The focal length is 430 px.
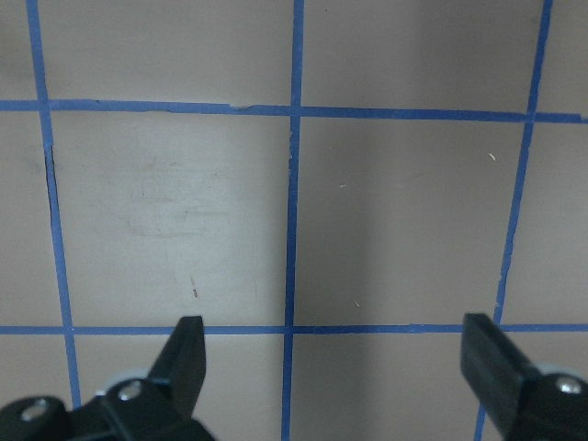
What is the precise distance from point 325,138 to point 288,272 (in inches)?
5.81

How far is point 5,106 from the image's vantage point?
1.324ft

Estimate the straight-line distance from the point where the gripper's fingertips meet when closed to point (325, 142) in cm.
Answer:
29.5

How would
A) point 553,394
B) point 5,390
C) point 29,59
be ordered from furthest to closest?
point 5,390 > point 29,59 > point 553,394

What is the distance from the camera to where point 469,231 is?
465 millimetres

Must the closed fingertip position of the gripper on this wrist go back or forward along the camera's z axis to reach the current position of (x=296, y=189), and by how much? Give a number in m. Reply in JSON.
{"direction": "forward", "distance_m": 0.282}

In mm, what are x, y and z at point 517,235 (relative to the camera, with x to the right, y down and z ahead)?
(236, 18, 469)

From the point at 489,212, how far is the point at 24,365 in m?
0.536

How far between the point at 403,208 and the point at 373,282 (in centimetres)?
8.9

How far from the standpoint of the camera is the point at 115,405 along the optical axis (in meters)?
0.094

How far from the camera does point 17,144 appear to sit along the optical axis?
1.356 feet

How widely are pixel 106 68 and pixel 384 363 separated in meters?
0.428

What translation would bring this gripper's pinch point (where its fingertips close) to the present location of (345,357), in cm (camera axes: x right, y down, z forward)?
(4.0, 12.2, 33.6)

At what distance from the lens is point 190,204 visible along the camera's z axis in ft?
1.439

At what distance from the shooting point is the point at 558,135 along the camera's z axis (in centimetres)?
44.4

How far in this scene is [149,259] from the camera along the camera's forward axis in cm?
45.1

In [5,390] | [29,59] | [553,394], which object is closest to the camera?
[553,394]

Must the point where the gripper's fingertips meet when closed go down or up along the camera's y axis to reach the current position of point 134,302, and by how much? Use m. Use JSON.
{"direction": "down", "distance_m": 0.052}

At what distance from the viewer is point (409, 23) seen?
0.407 metres

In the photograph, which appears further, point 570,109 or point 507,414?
point 570,109

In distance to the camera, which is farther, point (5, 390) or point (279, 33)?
point (5, 390)

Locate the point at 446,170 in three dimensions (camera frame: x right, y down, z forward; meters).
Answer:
(0.150, -0.050, 0.446)

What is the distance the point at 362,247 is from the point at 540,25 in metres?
0.279

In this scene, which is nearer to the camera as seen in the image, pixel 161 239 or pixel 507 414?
pixel 507 414

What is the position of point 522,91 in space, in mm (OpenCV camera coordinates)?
(221, -128, 430)

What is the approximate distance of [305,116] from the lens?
0.423m

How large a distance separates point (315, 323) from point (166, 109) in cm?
27.5
